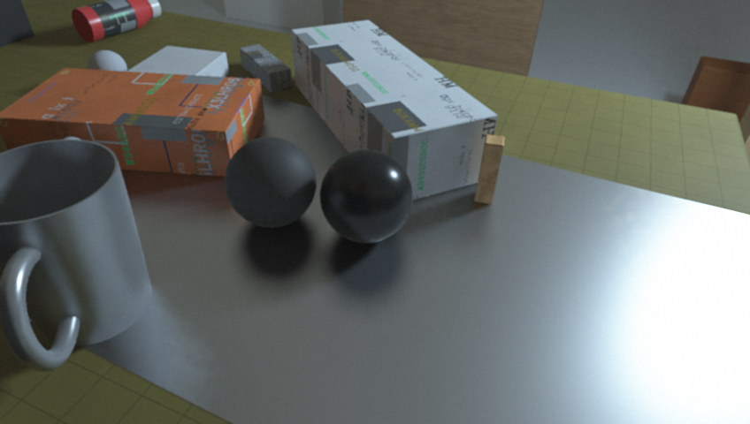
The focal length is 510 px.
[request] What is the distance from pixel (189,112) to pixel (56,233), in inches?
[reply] 8
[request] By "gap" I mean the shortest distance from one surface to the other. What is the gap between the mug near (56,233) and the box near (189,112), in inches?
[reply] 4
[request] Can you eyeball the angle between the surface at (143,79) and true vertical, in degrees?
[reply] 90
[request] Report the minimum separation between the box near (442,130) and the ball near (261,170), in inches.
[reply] 2
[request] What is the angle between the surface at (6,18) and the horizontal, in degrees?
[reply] 90
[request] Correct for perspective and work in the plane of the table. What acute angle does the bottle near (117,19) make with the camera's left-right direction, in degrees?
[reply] 56
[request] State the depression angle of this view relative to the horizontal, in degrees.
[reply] 38
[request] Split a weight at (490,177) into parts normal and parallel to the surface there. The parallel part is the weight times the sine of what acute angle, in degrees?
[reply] 90
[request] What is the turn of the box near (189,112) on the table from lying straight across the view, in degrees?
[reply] 5
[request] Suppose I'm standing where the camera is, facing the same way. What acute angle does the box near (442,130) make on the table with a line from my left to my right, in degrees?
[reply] 65
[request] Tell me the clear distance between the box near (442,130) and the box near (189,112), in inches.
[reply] 2
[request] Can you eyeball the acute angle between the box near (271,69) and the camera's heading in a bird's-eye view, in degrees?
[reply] 34
